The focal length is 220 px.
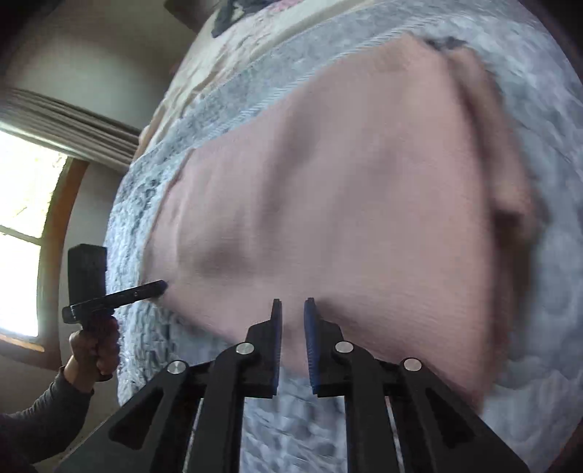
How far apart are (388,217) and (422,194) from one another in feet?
0.069

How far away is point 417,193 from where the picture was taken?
0.304 ft

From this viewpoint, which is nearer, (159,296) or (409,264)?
(409,264)

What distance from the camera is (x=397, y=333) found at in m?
0.089

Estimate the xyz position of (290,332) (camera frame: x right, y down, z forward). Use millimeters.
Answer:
(0, 52, 130)

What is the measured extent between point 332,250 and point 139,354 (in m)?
0.384

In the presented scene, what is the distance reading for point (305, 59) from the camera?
0.243 metres

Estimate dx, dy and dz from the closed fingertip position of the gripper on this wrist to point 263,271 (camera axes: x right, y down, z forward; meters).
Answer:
(-0.021, -0.019, 0.032)

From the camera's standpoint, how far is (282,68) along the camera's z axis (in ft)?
0.928

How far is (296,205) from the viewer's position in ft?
0.489

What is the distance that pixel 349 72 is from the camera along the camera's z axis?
0.136 m

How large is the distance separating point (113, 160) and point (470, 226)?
1.599 m

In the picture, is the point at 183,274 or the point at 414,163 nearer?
the point at 414,163

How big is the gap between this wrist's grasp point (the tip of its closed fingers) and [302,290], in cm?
1.3

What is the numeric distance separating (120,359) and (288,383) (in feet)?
1.862

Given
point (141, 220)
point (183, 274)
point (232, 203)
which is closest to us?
point (232, 203)

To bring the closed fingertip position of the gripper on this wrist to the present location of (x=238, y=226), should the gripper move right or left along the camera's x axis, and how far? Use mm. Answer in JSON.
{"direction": "left", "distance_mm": 46}

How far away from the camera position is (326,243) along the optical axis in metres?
0.128

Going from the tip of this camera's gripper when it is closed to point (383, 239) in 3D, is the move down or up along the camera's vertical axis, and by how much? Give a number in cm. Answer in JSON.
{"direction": "up", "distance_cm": 4.1}

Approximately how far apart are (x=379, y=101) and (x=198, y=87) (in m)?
0.616

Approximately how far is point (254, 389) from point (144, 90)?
202.1 centimetres

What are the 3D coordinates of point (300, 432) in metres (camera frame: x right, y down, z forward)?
(0.006, 0.126, 0.113)

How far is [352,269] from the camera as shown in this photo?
0.373ft

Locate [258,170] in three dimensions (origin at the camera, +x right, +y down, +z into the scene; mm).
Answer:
(-28, -66, 180)

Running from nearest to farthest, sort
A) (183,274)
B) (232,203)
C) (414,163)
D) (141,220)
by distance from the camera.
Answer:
(414,163) → (232,203) → (183,274) → (141,220)

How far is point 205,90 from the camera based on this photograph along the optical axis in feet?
1.411
